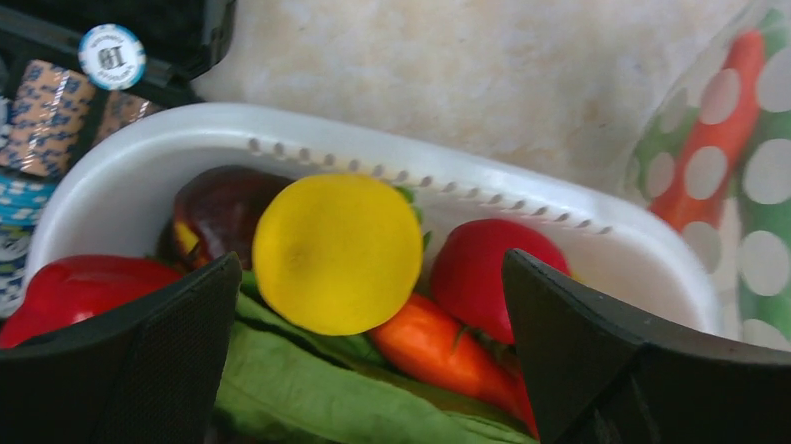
[request] Camera's view: is leftward or rightward the way to push the red pepper at column 85, row 284 so it ends up touching the yellow lemon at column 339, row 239?
[reply] rightward
[request] Going by the picture, should the red pepper at column 85, row 284 be shifted right or left to make it more off-centre?
[reply] left
